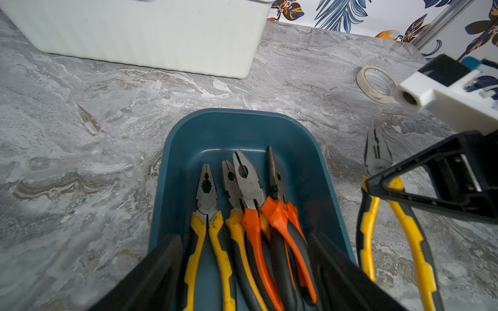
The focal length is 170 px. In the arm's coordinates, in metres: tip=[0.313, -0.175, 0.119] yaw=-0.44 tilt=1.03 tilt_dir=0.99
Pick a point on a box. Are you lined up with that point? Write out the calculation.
Box: at (229, 135)
Spot straight below the gripper: (224, 250)
Gap right in the image ~ -0.003 m
Gap up in the image ~ 0.121 m
Image right, in the arm's axes = (cos(yaw), sin(yaw)) = (cos(-0.44), sin(-0.44)) = (0.905, -0.426)
Image up, in the arm's axes = (-sin(yaw), cos(yaw)) = (0.426, 0.905)
Move = gap right * image right + gap up * image up = -0.003 * (0.905, -0.426) + 0.121 * (0.426, 0.905) = (0.049, 0.111) m
New position = tip + move = (0.313, -0.175) + (0.049, 0.111) = (0.362, -0.064) m
Length of the move = sqrt(0.049**2 + 0.111**2) = 0.121 m
Lined up (within 0.02 m)? 0.121 >= 0.02, so no
